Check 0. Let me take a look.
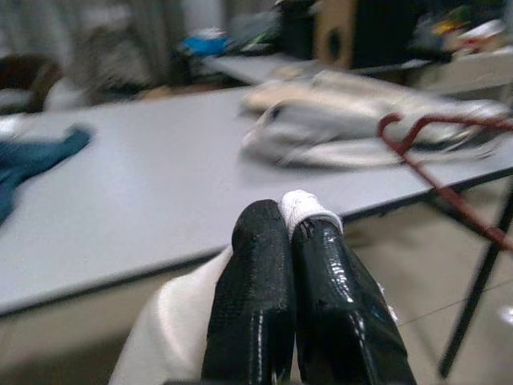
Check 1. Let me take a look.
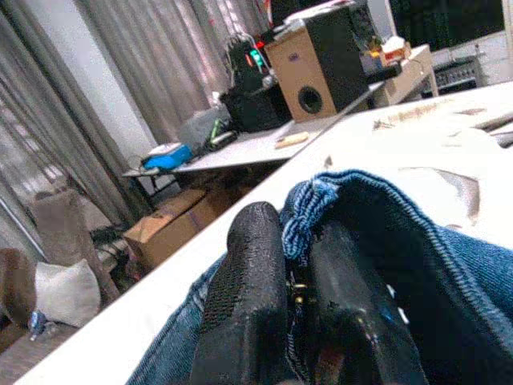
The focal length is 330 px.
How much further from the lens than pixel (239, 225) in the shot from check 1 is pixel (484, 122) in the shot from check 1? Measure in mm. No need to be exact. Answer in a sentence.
Compared with pixel (239, 225) in the shot from check 1, pixel (484, 122) in the shot from check 1 is farther from the lens by 529 mm.
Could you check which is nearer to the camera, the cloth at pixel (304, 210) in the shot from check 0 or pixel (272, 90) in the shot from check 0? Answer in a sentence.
Of the cloth at pixel (304, 210) in the shot from check 0 and pixel (272, 90) in the shot from check 0, the camera is closer to the cloth at pixel (304, 210) in the shot from check 0.
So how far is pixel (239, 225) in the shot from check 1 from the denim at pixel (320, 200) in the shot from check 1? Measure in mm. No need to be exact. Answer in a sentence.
The real-world distance between pixel (239, 225) in the shot from check 1 and the denim at pixel (320, 200) in the shot from check 1 is approximately 20 mm.
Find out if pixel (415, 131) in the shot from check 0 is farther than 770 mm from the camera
No
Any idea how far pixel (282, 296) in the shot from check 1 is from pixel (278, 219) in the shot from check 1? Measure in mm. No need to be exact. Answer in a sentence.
The straight-line distance between pixel (282, 296) in the shot from check 1 and pixel (278, 219) in the shot from check 1 is 24 mm.
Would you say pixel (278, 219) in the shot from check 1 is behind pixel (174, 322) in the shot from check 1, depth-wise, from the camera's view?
No
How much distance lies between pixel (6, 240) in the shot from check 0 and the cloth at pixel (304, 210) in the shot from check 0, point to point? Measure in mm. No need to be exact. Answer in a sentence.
The actual distance between pixel (6, 240) in the shot from check 0 and the cloth at pixel (304, 210) in the shot from check 0 is close to 391 mm.
